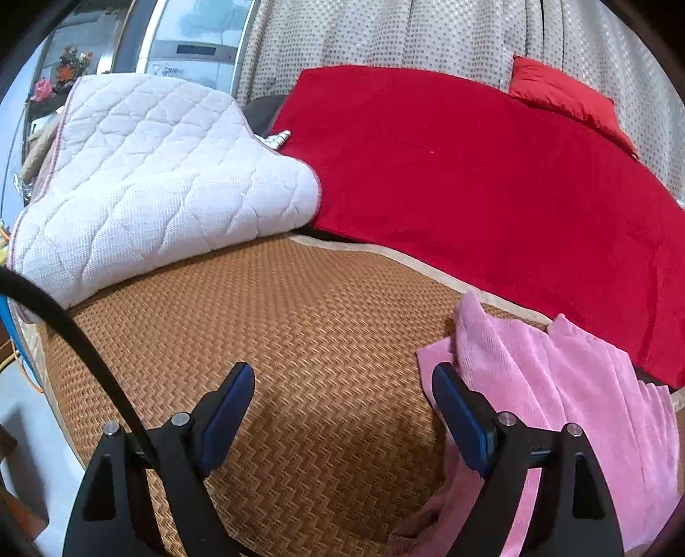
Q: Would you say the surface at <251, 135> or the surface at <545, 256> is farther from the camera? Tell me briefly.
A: The surface at <251, 135> is further away.
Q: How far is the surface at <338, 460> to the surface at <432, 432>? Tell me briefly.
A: The distance is about 75 millimetres.
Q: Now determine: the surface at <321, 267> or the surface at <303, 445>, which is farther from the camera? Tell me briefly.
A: Farther: the surface at <321, 267>
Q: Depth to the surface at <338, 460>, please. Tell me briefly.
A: Maybe 146 millimetres.
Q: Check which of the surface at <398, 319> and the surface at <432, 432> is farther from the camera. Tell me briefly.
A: The surface at <398, 319> is the farther one.
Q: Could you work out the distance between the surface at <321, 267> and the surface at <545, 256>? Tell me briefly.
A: My estimate is 386 millimetres.
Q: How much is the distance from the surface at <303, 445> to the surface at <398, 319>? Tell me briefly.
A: Just about 169 millimetres.
